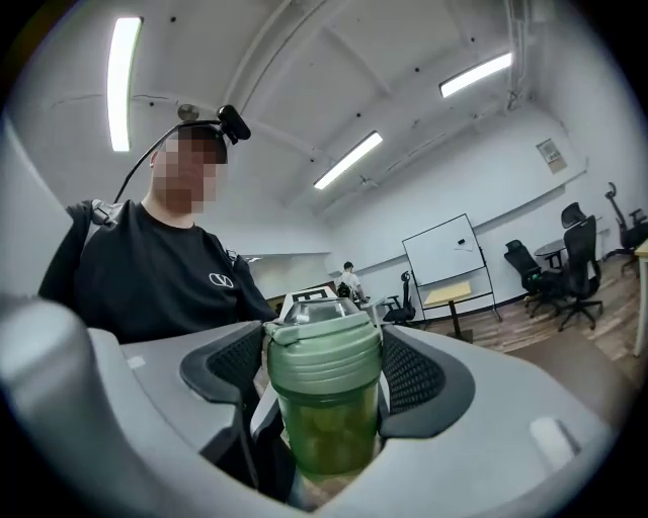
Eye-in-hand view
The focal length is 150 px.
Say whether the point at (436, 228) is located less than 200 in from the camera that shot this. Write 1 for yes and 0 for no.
1
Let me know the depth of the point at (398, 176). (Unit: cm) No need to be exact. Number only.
285
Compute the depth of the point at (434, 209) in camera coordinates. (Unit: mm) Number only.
2419
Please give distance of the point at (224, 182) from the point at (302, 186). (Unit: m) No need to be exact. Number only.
1.59
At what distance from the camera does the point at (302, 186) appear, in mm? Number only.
3165
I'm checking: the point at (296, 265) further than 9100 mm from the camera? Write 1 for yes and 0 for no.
0
